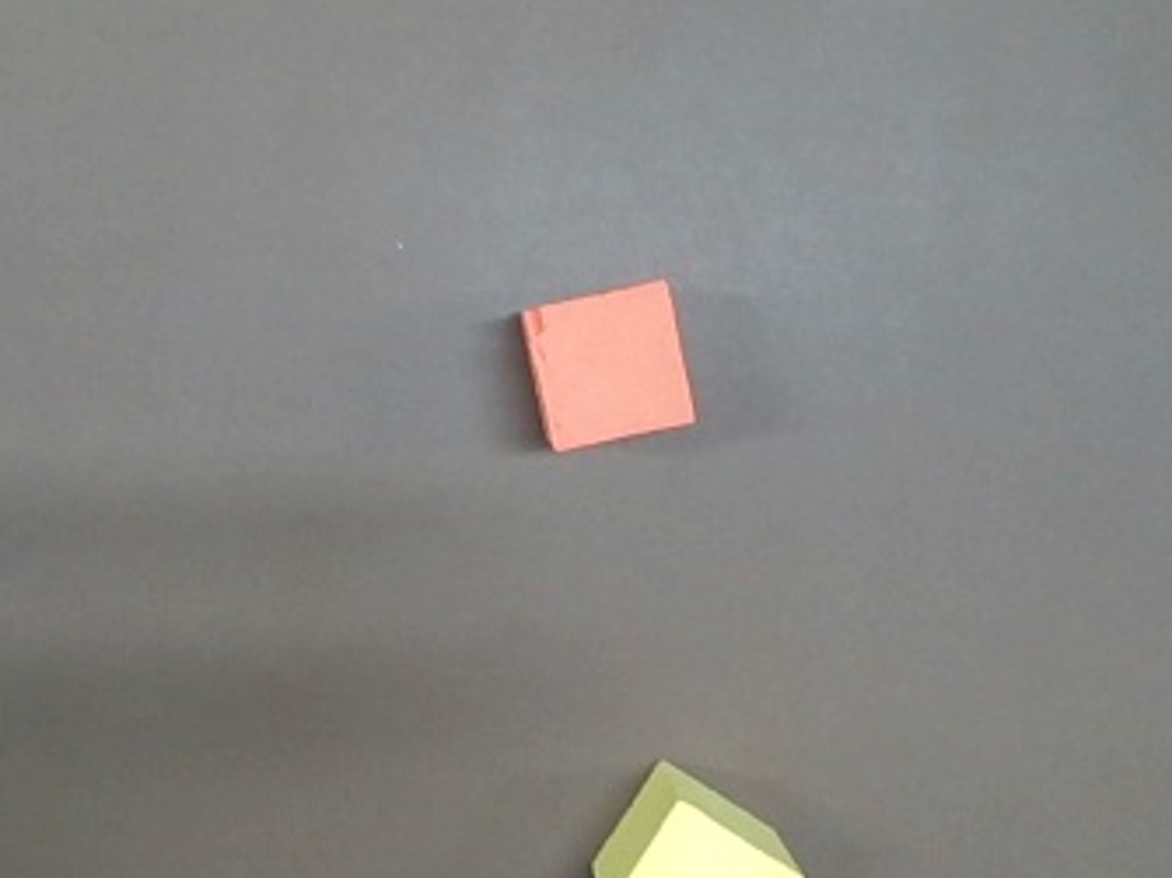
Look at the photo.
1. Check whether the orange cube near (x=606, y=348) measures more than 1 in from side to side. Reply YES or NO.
YES.
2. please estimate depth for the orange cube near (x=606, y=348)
It's 21.4 in away.
